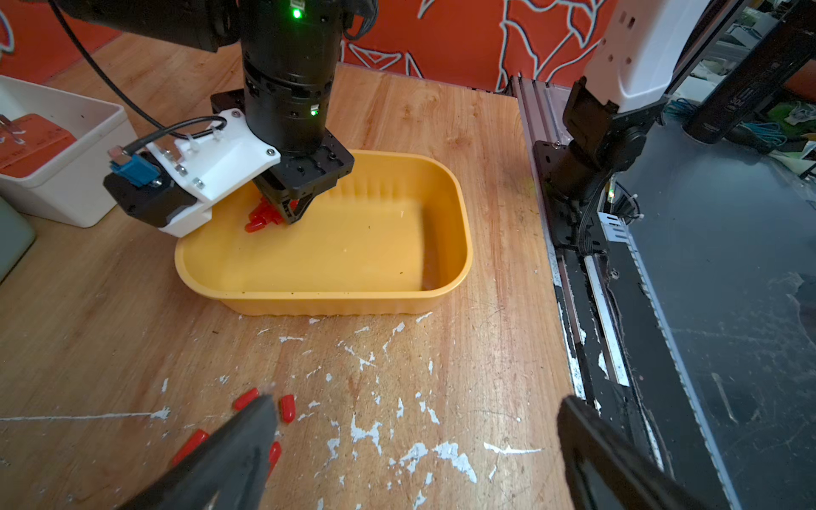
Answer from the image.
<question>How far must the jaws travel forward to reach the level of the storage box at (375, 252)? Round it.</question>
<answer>22 cm</answer>
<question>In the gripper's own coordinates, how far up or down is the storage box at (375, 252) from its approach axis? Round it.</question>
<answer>down 6 cm</answer>
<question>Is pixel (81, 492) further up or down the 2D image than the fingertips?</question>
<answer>down</answer>
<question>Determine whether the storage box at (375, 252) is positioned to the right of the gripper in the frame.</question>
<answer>no</answer>
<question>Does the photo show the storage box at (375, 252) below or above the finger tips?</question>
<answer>above</answer>
